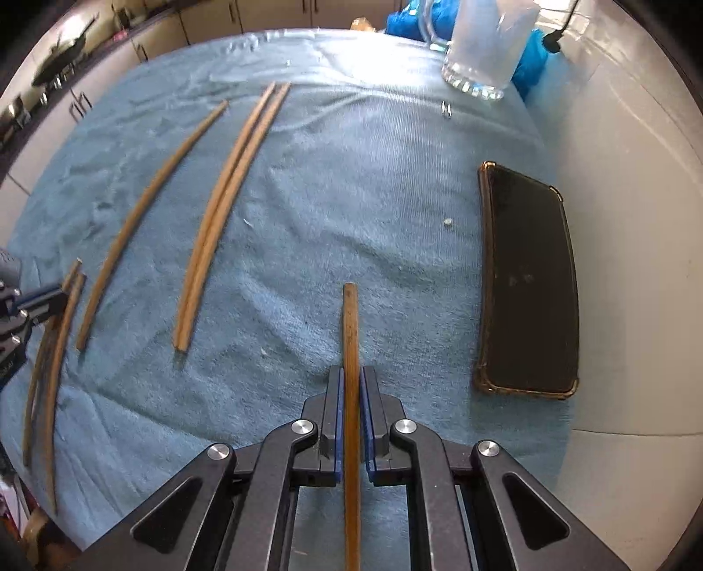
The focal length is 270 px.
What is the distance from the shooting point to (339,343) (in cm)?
13.6

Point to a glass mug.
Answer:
[483,48]

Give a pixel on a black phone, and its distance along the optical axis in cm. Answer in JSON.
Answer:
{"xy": [532, 281], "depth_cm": 13.8}

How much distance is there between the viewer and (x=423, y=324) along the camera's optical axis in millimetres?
139

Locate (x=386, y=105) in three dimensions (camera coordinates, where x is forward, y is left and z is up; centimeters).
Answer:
(18.6, -3.5, 17.2)

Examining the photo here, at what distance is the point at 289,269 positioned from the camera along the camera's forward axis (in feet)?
0.47

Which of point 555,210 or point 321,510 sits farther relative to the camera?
point 555,210

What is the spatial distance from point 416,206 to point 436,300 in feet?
0.20

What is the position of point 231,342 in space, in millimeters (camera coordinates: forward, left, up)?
(133, 61, -21)

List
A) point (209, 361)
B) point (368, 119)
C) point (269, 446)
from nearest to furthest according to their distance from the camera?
point (269, 446), point (209, 361), point (368, 119)

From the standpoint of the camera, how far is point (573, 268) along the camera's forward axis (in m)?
0.14

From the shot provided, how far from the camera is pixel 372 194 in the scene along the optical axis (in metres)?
0.16

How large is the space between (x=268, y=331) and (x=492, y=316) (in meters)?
0.12

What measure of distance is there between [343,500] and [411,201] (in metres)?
0.18

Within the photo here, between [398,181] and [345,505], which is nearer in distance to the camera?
[345,505]

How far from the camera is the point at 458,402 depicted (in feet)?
0.42

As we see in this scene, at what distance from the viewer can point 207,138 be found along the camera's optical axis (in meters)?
0.17

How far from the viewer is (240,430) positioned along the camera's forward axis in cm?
12.1

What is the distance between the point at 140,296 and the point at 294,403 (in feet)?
0.40
